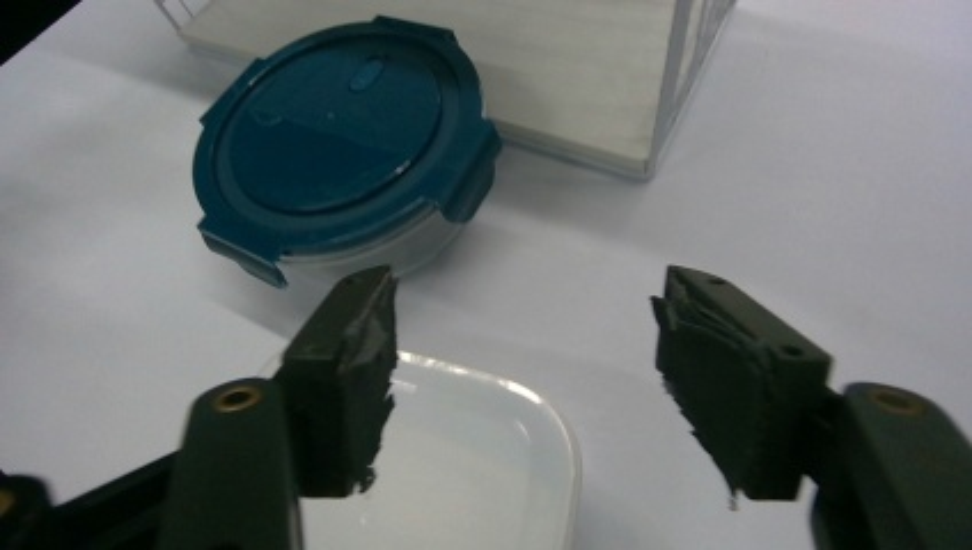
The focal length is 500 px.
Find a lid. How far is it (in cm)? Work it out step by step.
Location: (349, 145)
Edge pixels: (197, 194), (479, 96)
Span in pixels = √((479 - 197)² + (194 - 96)²) = 299 px
True span ≈ 14.3 cm
Depth = focal length · true span / span in pixels = 500 · 14.3 / 299 = 23.9 cm
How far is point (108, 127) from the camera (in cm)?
38.2
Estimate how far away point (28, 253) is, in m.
0.332
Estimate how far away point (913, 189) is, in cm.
25.0
